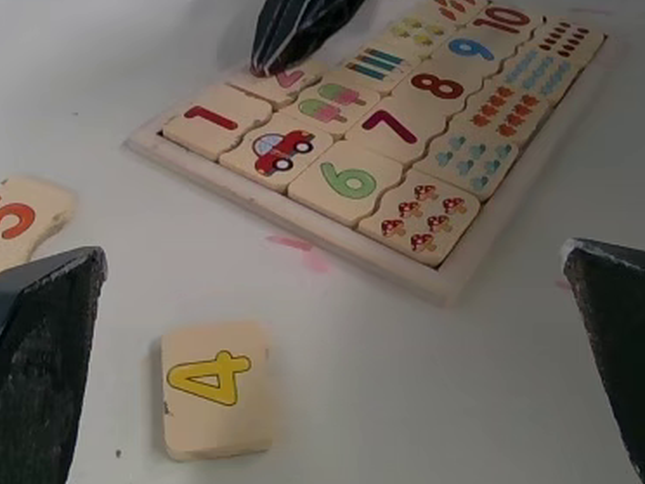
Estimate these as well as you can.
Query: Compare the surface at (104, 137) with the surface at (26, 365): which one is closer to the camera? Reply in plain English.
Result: Of the surface at (104, 137) and the surface at (26, 365), the shallower in depth is the surface at (26, 365).
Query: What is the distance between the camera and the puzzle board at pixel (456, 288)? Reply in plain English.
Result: In camera coordinates, the puzzle board at pixel (456, 288) has a depth of 22 cm.
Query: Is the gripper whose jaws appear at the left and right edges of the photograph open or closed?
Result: It is open.
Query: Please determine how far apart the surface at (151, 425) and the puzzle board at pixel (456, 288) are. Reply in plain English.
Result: As the crow flies, the surface at (151, 425) to the puzzle board at pixel (456, 288) is 10 cm.
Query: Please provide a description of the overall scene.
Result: A wooden tray filled with numbered and illustrated tiles rests on a pale surface, with further number tiles lying outside it. Dark gripper jaws are visible at the left and right edges, and another dark, pointed object reaches in over the tray from the top.
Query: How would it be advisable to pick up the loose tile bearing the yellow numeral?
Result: Grasp it gently by opposite side edges.
